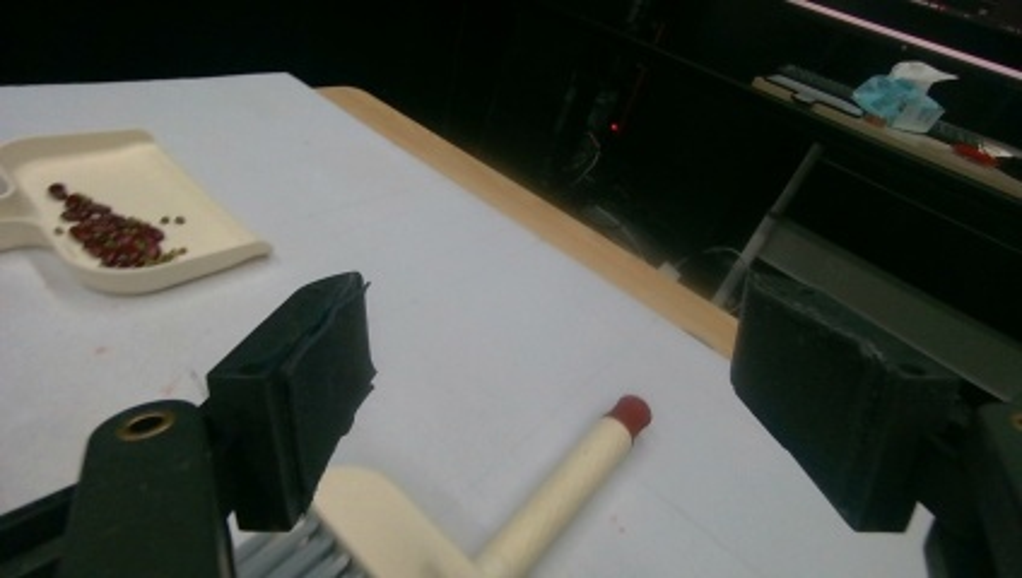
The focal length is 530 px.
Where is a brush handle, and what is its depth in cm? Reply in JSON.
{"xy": [517, 547], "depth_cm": 22.1}
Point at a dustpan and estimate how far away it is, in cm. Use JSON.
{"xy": [112, 167], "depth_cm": 38.4}
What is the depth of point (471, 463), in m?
0.27
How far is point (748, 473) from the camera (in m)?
0.31
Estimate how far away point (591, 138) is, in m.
1.86
